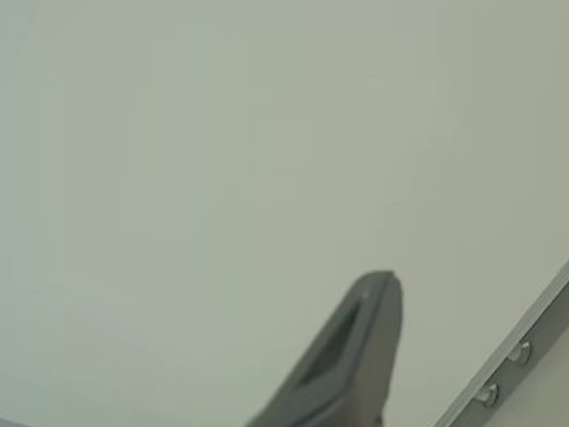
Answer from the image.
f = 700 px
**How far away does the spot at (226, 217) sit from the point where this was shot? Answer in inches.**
Roughly 32.7 inches.

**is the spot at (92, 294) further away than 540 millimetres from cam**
Yep.

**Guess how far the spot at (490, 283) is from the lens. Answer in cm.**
Looks like 83.4 centimetres.

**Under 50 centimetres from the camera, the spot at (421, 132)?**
Nope.

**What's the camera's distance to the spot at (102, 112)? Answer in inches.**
I'd estimate 31.0 inches.

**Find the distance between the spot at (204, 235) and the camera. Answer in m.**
The depth is 0.845 metres.

